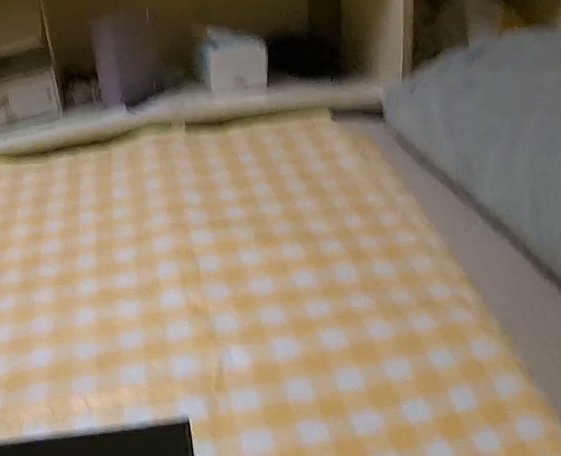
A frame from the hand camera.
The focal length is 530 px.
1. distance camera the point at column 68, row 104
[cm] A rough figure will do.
It's roughly 78cm from the lens.
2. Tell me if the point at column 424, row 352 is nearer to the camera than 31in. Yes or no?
Yes.
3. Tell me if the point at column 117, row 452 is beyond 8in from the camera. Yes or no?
Yes.
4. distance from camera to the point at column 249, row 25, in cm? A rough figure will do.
92cm.
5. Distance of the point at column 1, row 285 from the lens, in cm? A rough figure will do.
46cm from the camera.
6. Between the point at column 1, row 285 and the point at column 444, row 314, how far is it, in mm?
About 412mm apart.
